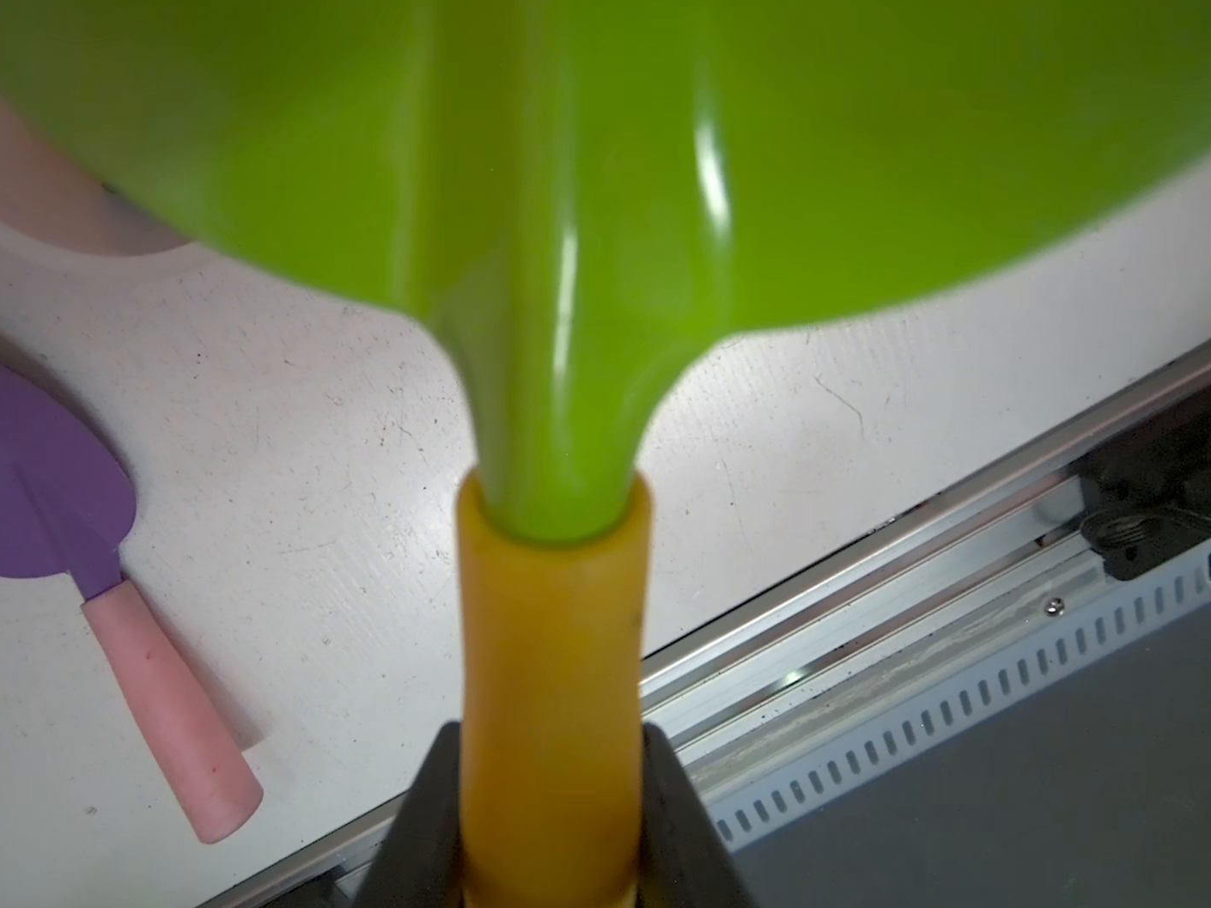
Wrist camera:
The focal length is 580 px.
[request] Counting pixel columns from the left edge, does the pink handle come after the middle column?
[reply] no
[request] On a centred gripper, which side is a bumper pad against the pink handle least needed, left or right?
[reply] right
